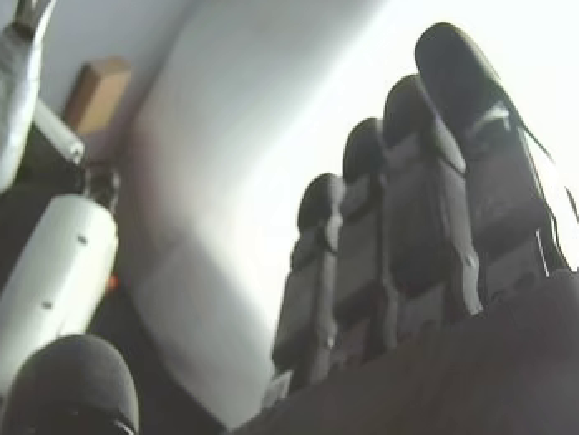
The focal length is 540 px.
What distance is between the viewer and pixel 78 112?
0.437m

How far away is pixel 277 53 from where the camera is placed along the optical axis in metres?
0.446

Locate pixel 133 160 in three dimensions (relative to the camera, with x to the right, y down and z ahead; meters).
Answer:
(-0.149, -0.054, 0.548)

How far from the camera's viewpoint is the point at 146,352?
24.63 inches

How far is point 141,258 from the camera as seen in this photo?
59.3 cm

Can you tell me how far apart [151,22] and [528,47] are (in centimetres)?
26.9

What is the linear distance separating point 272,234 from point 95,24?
22.0 centimetres

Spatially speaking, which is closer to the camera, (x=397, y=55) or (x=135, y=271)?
(x=397, y=55)

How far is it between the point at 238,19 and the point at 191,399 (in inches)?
16.37

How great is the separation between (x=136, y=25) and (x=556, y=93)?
0.299 metres

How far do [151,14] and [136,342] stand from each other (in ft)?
1.197

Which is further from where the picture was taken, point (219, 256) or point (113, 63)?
point (219, 256)

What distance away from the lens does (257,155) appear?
48.7 centimetres

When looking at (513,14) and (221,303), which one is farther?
(221,303)

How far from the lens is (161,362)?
2.065ft

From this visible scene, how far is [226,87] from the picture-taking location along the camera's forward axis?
0.474 m

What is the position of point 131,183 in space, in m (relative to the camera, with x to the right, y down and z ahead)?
(-0.155, -0.032, 0.559)

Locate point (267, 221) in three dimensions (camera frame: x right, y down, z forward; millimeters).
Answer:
(-20, 4, 507)

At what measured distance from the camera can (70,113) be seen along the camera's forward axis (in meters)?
0.440

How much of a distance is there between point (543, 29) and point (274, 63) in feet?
0.650

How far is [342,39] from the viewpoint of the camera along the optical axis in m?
0.423
